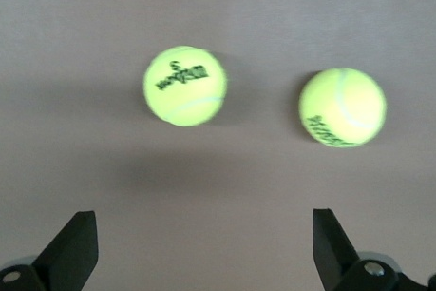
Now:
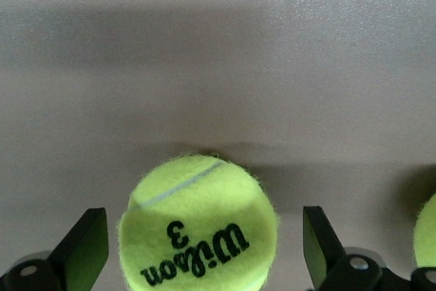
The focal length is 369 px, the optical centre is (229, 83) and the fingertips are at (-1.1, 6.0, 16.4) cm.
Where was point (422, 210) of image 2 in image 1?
[302, 90]
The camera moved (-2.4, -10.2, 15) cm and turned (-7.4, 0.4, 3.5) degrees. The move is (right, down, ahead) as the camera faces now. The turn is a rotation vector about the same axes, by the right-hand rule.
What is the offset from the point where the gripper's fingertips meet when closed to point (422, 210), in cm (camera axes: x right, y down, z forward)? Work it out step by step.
Same point in image 1: (302, 90)
Lens distortion: small
Corrected for the turn = (302, 90) rotated by (7.4, -0.4, -3.5) degrees = (299, 38)
Disparity in y = 38 - 210 = -172 px
Pixels from centre = 38 - 83 = -45 px
Depth = (focal length * move down - pixels from centre * move ahead) / disparity = (369 * (-10.2) - (-45) * 15) / (-172) = (-3763.8 - (-675)) / (-172) = -3088.8 / (-172) = 18.0 cm
Right of the camera = (x - centre x) * depth / focal length = (422 - 229) * 18.0 / 369 = 9.4 cm
Down from the camera = (y - centre y) * depth / focal length = (210 - 83) * 18.0 / 369 = 6.2 cm
From the fingertips = (right, down, depth) - fingertips = (9.4, 6.2, 18.0) - (-1.1, 6.0, 16.4) = (10.5, 0.2, 1.6) cm
Between the fingers? no
